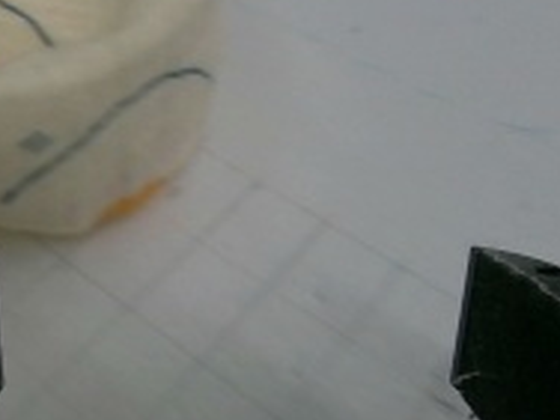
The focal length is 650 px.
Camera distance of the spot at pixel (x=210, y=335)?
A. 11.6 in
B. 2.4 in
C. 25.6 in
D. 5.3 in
D
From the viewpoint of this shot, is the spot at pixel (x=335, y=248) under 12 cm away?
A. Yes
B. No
B
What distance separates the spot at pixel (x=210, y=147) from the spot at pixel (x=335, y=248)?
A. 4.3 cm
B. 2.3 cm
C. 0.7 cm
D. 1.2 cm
A
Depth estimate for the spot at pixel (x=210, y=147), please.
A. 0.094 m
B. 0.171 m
B
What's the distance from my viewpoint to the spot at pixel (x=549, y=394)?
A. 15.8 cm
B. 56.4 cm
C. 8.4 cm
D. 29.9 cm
C
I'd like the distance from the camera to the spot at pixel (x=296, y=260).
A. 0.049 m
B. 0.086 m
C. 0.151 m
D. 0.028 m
C
